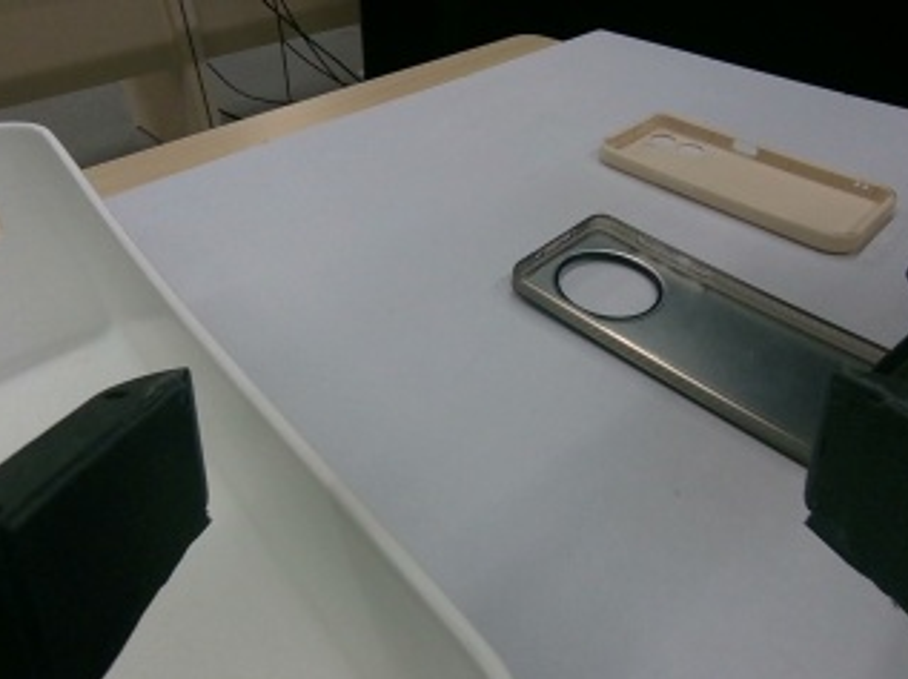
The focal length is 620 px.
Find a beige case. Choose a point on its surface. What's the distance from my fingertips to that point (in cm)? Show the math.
Where the fingertips would meet: pixel (508, 385), depth ≈ 11.4 cm
Beige case: pixel (812, 204), depth ≈ 37.2 cm
Ahead = object depth - fingertip depth = 37.2 - 11.4 = 25.8 cm
Right of the fingertips ≈ 20.5 cm
Down from the fingertips ≈ -9.2 cm
Total distance = √(ahead² + right² + down²) = √(25.8² + 20.5² + (-9.2)²) = 34.2 cm
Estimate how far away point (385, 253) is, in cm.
33.9
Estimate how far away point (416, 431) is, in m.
0.25
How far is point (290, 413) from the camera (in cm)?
25.3
